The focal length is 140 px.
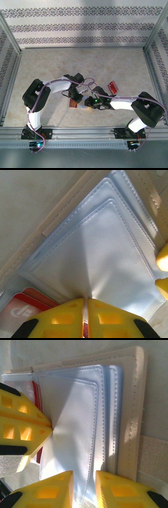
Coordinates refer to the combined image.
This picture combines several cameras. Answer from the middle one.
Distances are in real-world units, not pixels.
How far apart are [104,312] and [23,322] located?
0.169 ft

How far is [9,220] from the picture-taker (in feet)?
0.214

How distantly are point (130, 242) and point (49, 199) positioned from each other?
0.052 meters

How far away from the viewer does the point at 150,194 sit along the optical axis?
80mm

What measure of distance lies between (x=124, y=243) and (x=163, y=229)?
0.030 meters

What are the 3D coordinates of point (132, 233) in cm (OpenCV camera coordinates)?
(3.0, -1.2, 8.3)

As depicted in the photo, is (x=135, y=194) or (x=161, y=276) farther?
(x=161, y=276)

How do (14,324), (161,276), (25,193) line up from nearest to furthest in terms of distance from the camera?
(25,193)
(14,324)
(161,276)

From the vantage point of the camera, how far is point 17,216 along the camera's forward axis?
66 mm

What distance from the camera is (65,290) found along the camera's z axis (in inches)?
3.36

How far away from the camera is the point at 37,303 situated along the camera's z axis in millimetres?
83

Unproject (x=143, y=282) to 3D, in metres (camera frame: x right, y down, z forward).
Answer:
(0.044, 0.021, 0.101)

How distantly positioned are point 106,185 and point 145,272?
6.4 centimetres

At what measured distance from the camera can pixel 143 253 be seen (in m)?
0.091

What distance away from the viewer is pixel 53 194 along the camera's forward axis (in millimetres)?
67

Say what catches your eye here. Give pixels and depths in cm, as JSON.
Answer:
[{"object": "tucked red card", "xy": [17, 313], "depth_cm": 8.2}]

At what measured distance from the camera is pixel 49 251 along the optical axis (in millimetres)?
74

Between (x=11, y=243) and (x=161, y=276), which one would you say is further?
(x=161, y=276)
